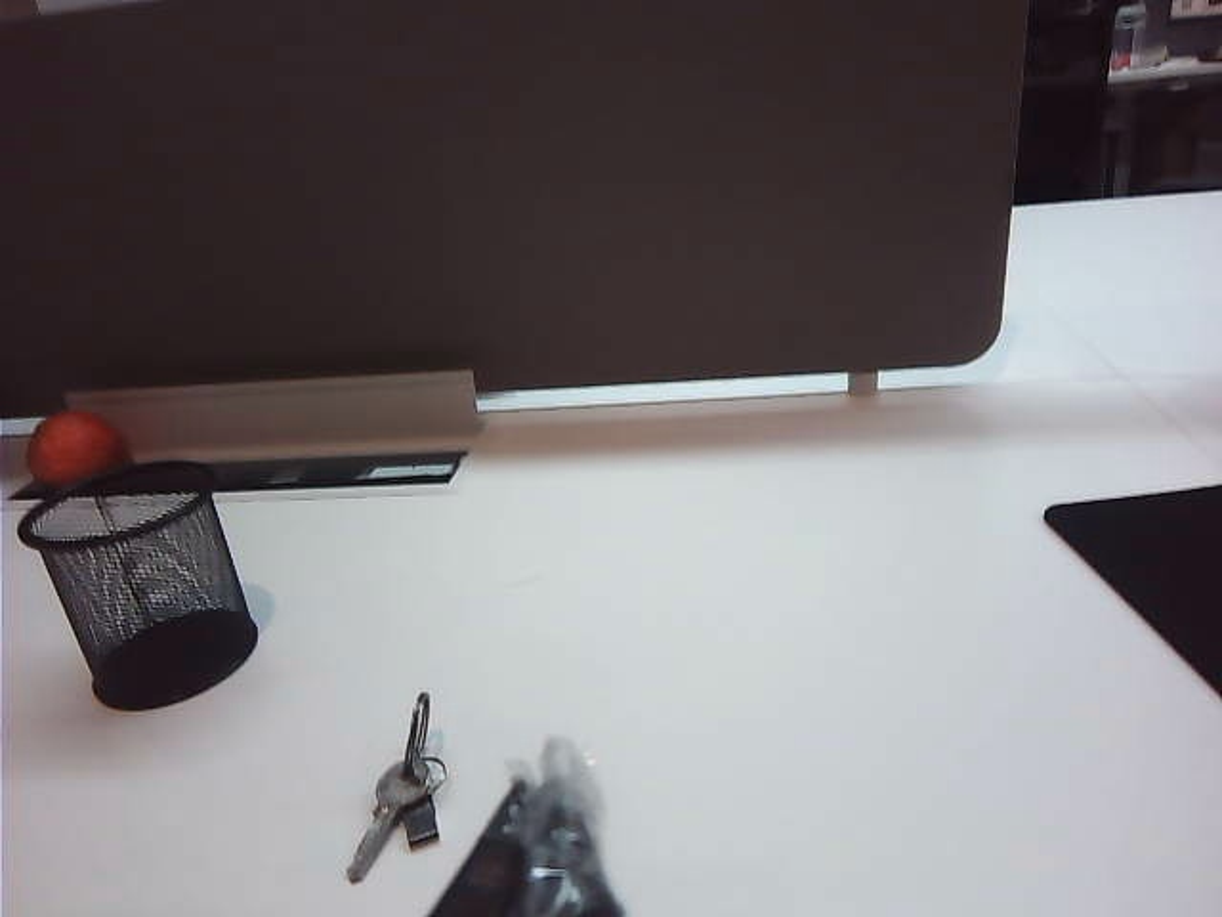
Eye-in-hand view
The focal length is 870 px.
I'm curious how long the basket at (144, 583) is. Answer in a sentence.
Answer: The physical length of the basket at (144, 583) comes to roughly 12.9 cm.
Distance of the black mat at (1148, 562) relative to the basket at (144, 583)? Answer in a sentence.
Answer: Measured in 3D, the distance from the basket at (144, 583) to the black mat at (1148, 562) is 51.8 cm.
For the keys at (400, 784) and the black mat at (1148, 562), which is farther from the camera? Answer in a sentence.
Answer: Out of the keys at (400, 784) and the black mat at (1148, 562), the one further from the camera is the black mat.
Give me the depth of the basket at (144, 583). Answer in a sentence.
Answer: The image puts the basket at (144, 583) at a depth of 42.7 cm.
